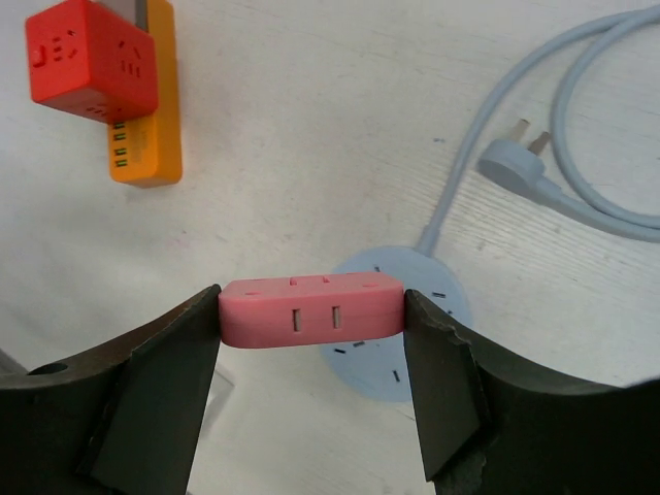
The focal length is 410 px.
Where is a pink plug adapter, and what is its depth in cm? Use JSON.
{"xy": [352, 306], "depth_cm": 13.0}
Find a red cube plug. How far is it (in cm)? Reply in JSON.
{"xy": [90, 59], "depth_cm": 25.6}
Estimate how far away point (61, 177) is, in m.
0.387
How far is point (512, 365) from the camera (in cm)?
8.1
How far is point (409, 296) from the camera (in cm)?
13.7
